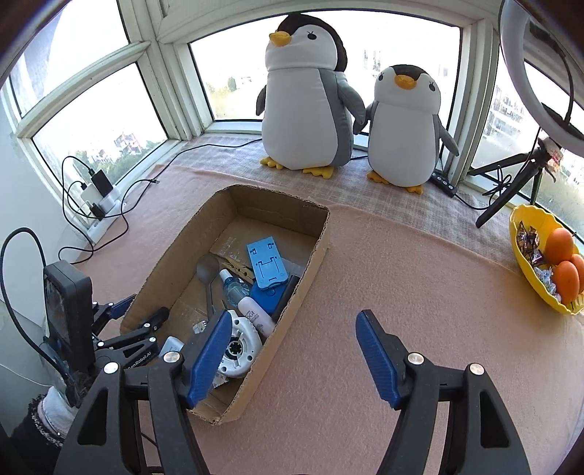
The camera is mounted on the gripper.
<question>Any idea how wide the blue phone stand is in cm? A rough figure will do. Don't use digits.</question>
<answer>Four centimetres.</answer>
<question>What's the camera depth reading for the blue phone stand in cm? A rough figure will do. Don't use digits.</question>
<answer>Twenty-seven centimetres.</answer>
